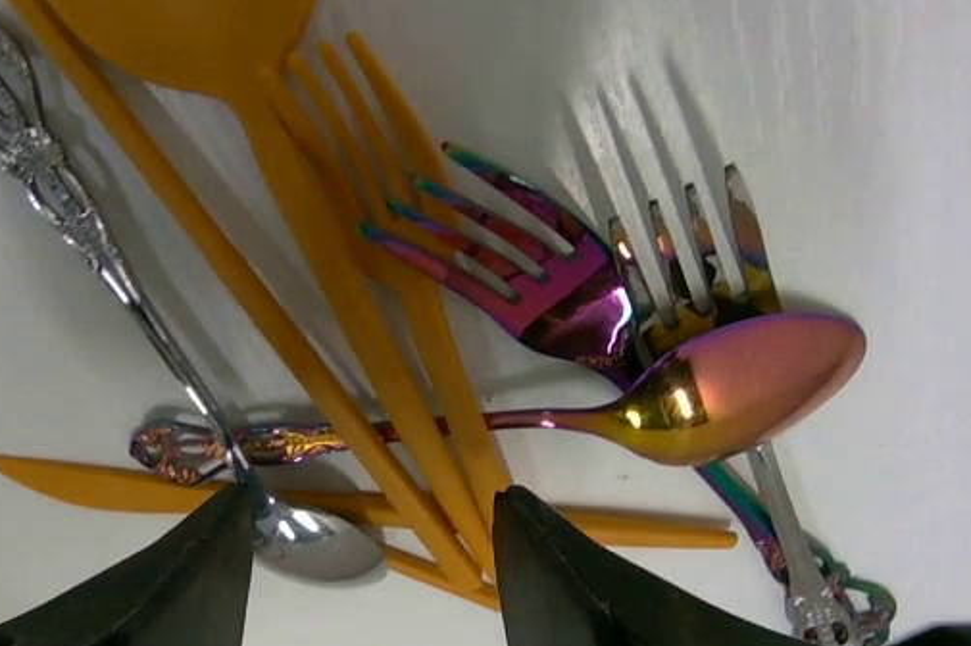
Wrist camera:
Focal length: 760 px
Please say which is closer to the gripper's fingertips: the silver metal spoon seen at (64, 210) or the purple fork seen at (525, 287).
=> purple fork
Would moving the gripper to the right take it toward the iridescent pink spoon seen at (746, 373)?
=> Yes
Where the orange fork seen at (391, 152) currently is, that's where the iridescent pink spoon seen at (746, 373) should go; what's the move in the camera's left/right, up/down and forward/back directions? In centimeters, please.
=> 7.0 left, then 3.8 up, then 1.6 back
